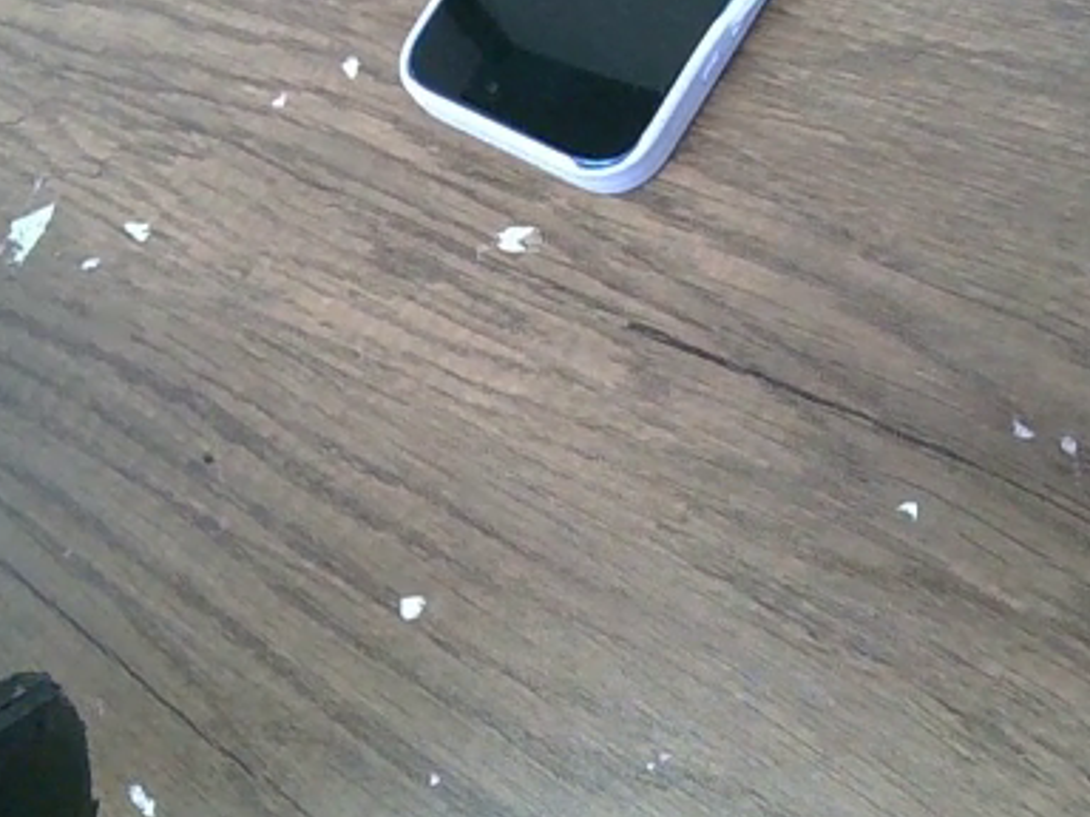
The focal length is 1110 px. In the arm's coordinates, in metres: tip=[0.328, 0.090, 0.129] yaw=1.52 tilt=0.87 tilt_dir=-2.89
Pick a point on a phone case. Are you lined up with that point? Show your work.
Phone case: at (611, 177)
Going straight down, the gripper lands at: (827, 771)
Error right in the picture ≈ -0.036 m
Error up in the picture ≈ 0.121 m
Picture right, in the arm's axes = (cos(yaw), sin(yaw)) = (cos(1.52), sin(1.52)) = (0.051, 0.999)
Picture up, in the arm's axes = (-sin(yaw), cos(yaw)) = (-0.999, 0.051)
Move = error right * picture right + error up * picture up = -0.036 * (0.051, 0.999) + 0.121 * (-0.999, 0.051) = (-0.123, -0.030) m
Target = tip + move = (0.328, 0.090) + (-0.123, -0.030) = (0.205, 0.060) m
Length of the move = sqrt((-0.123)^2 + (-0.030)^2) = 0.127 m
Lined up (within 0.02 m)? 0.127 >= 0.02, so no
